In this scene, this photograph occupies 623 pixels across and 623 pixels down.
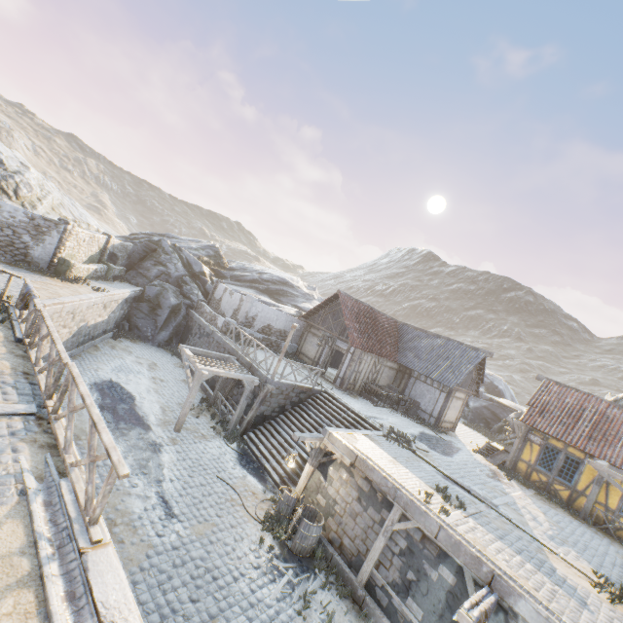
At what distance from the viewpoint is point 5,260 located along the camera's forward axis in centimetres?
1638

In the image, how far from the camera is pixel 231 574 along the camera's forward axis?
8.32 m

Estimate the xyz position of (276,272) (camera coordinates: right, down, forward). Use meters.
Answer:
(-4.75, -5.41, 42.78)

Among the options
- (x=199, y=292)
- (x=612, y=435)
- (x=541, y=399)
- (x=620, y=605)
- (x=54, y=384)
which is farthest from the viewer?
(x=199, y=292)

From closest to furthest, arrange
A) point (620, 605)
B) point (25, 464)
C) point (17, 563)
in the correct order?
1. point (17, 563)
2. point (25, 464)
3. point (620, 605)

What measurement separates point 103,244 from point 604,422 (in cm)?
3321

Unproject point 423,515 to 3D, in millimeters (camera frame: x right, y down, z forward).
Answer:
(3209, 5821, 8891)

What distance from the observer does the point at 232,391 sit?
17.6m

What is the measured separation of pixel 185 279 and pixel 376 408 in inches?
761

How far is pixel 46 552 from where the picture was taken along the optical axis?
3.81 meters

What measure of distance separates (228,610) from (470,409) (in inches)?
1126

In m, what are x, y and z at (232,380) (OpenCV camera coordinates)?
(-4.62, 4.00, 18.16)

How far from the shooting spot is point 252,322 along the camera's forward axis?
2266 centimetres

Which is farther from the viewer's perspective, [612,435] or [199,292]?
[199,292]

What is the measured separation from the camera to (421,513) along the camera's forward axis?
29.4 feet

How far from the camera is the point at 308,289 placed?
137ft

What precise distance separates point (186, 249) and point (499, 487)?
105 feet

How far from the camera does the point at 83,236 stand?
1994cm

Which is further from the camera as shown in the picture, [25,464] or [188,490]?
[188,490]

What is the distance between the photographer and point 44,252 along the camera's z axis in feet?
57.0

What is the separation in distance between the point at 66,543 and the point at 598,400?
75.1 feet

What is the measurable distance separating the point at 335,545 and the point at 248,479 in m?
4.19

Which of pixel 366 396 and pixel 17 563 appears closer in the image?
pixel 17 563
